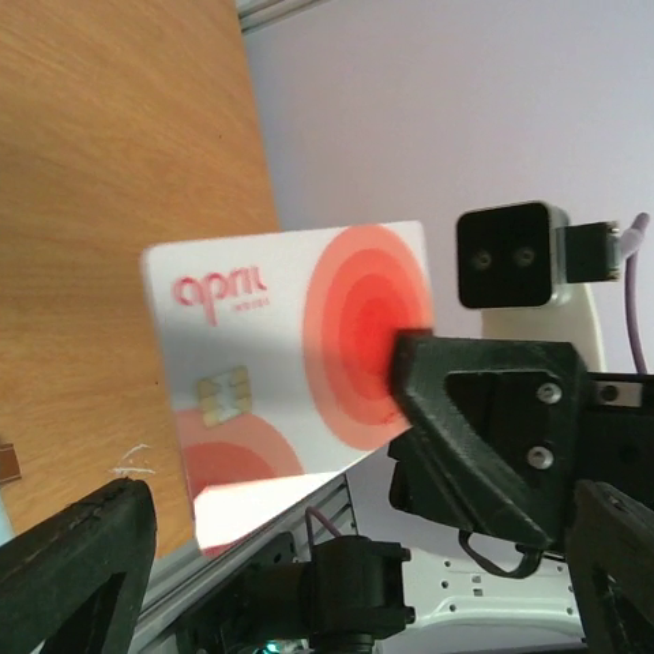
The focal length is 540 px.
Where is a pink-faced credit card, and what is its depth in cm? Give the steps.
Position in the image: (277, 326)
Endpoints: (279, 233), (328, 479)
Size in pixels = sqrt((328 - 279)^2 + (479 - 233)^2) = 251 px
Physical size: about 5.2 cm
Distance from the camera = focal length * physical size / size in pixels = 540 * 5.2 / 251 = 11.2 cm
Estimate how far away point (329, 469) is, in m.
0.113
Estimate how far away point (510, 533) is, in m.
0.157
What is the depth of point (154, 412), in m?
0.433
